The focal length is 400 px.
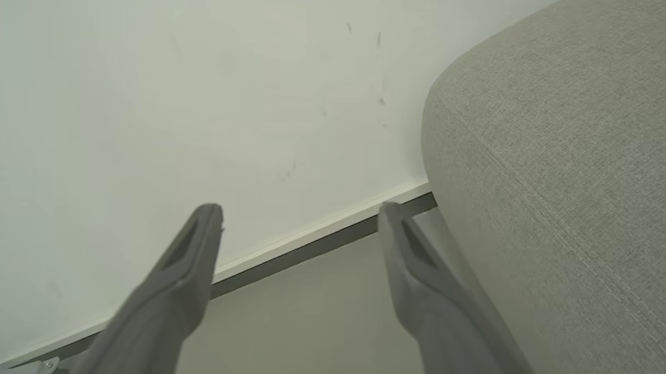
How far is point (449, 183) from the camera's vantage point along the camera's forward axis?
430mm

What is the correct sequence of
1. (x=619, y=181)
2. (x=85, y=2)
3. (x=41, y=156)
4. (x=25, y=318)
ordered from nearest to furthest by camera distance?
(x=619, y=181) < (x=85, y=2) < (x=41, y=156) < (x=25, y=318)

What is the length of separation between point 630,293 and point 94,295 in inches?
35.68

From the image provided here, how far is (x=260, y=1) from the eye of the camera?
532 mm

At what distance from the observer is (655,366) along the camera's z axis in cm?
19.8

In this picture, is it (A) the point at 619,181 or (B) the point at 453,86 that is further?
(B) the point at 453,86

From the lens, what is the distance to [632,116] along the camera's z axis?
268 mm

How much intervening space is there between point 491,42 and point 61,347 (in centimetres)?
105.9

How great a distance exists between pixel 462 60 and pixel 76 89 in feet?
1.764

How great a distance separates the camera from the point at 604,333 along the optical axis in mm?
227

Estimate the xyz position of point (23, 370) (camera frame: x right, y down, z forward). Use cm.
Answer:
(-69.4, 41.1, 82.0)

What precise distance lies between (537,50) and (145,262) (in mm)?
735

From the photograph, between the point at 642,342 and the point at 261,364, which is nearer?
the point at 642,342

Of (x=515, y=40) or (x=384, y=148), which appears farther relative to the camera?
(x=384, y=148)

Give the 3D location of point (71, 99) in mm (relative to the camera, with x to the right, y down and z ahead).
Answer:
(-393, -133, 577)

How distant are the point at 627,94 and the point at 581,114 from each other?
30mm

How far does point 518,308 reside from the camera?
12.79 inches

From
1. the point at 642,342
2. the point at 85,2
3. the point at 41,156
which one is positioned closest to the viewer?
the point at 642,342

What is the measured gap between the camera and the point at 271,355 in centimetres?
67.1

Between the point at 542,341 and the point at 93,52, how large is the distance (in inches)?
24.88

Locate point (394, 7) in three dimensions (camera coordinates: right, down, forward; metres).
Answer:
(0.084, -0.247, 0.553)

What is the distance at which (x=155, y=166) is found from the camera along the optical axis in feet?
2.134

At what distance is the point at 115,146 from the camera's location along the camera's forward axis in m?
0.624
